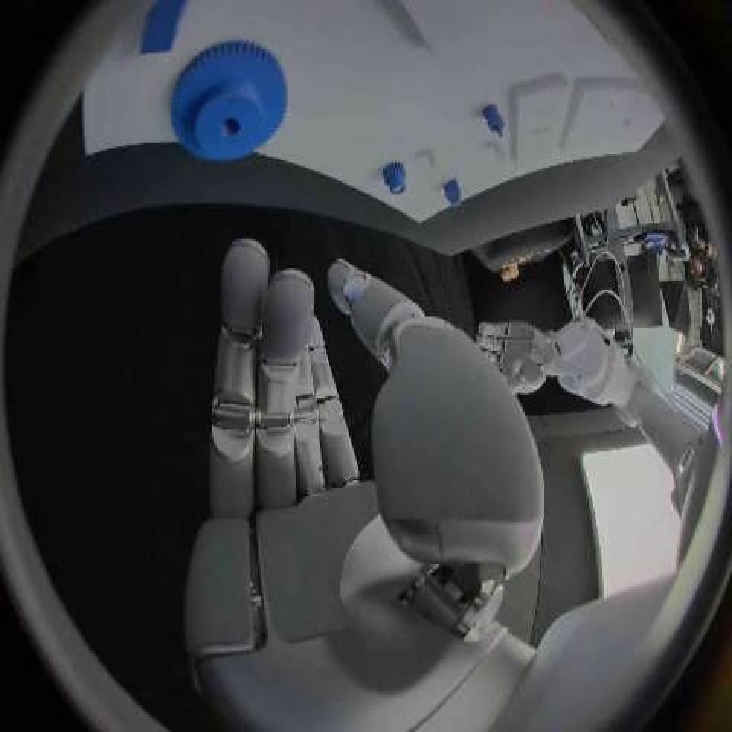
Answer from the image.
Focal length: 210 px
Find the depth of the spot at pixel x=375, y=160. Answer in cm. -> 14.9 centimetres
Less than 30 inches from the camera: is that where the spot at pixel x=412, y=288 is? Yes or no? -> no
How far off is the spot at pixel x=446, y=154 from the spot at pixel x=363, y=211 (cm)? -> 12.3 centimetres
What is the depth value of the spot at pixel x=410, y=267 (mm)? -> 1219 millimetres
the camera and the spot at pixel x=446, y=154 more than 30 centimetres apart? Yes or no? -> no
